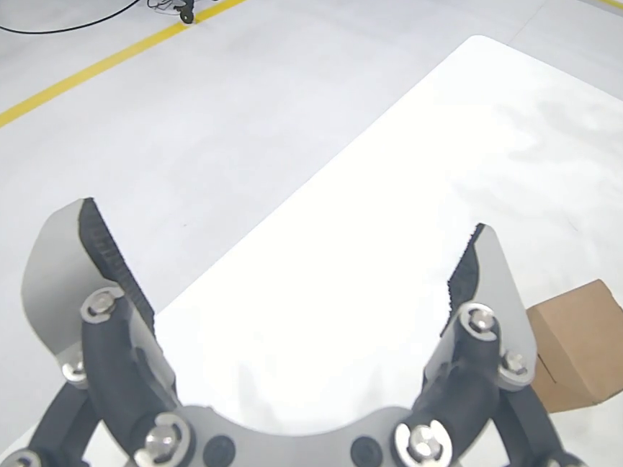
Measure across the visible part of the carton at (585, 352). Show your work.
Real size ≈ 7.8 cm
Opposite edges: (555, 297), (610, 397)
Size in the image = sqrt((610 - 555)^2 + (397 - 297)^2) = 114 px
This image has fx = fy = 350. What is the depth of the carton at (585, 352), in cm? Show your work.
Depth = focal length * real size / size in the image = 350 * 7.8 / 114 = 23.9 cm
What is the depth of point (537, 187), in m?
0.459
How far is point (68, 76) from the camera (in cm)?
161.3
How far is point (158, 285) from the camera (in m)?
1.012
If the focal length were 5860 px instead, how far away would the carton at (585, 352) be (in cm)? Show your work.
Depth = focal length * real size / size in the image = 5860 * 7.8 / 114 = 400.9 cm
